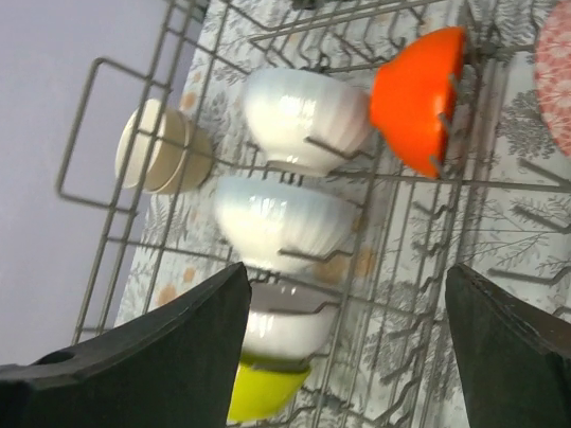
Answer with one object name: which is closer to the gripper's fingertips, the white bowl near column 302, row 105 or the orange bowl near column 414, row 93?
orange bowl
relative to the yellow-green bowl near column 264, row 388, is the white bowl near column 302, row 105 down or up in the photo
up
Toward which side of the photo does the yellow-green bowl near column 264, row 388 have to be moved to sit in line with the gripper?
right
